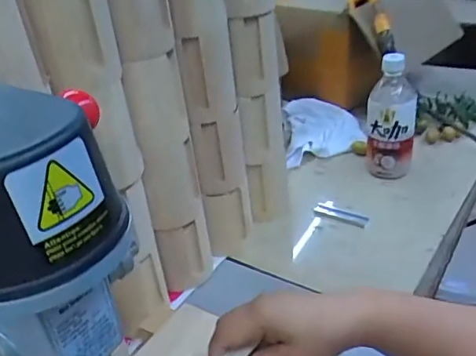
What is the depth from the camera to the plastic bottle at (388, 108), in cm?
75.0
